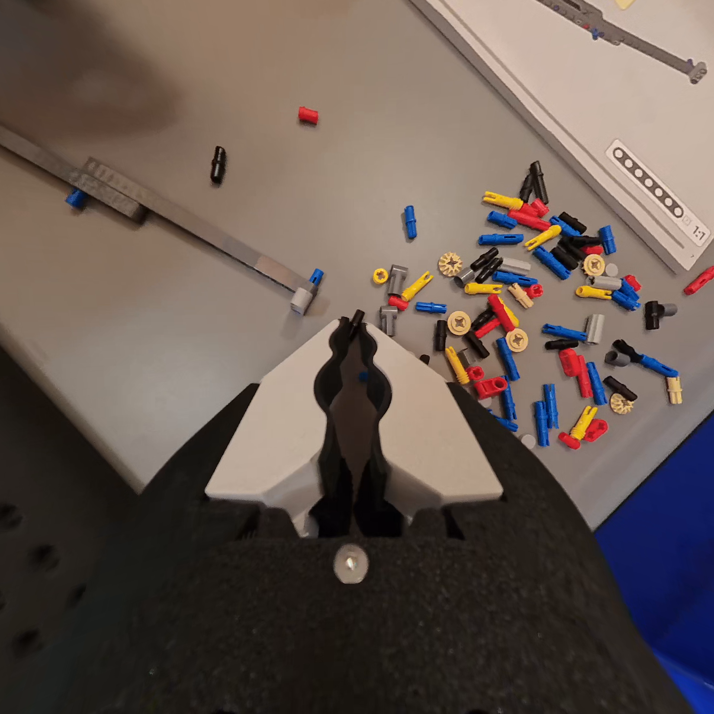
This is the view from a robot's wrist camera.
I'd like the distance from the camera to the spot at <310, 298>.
14.6 cm or so.
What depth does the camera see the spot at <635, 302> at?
16.8 cm.
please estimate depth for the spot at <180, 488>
That's 6.5 cm.
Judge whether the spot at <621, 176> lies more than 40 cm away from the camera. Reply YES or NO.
NO
